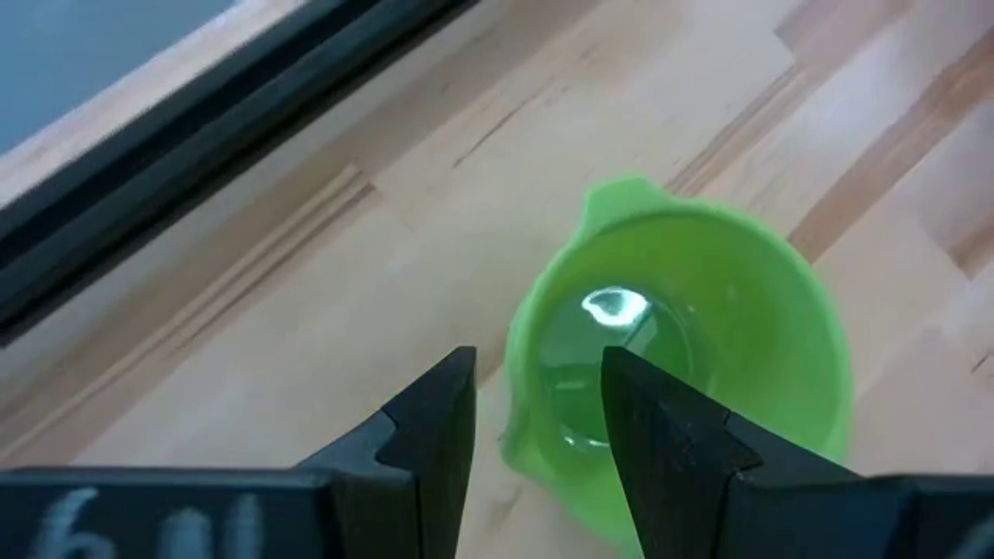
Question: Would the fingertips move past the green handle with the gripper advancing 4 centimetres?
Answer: yes

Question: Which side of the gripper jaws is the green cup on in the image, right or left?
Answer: right

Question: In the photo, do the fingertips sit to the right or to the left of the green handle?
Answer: left

